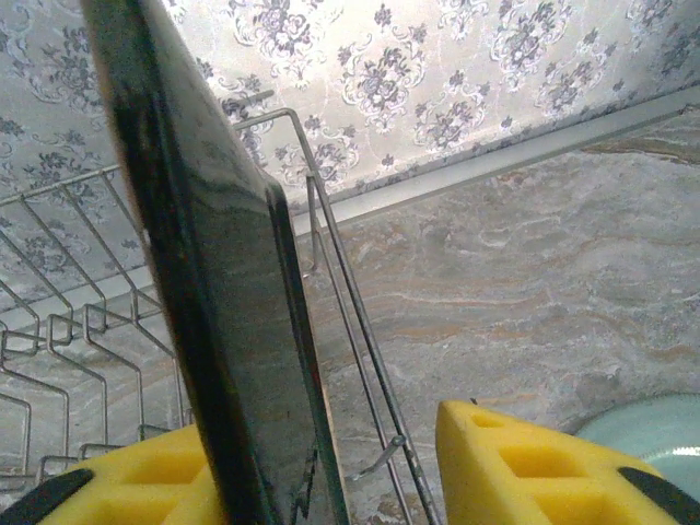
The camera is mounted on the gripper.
Am I, at my fingertips, closer than 9 in to the dish rack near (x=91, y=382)? (Y/N)
N

TCP to the pale blue plate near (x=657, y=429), side/vertical/depth components? Use a full sentence.
The fingertips will meet the pale blue plate after a gripper-frame move of 7.2 in right, 5.0 in down and 4.6 in forward.

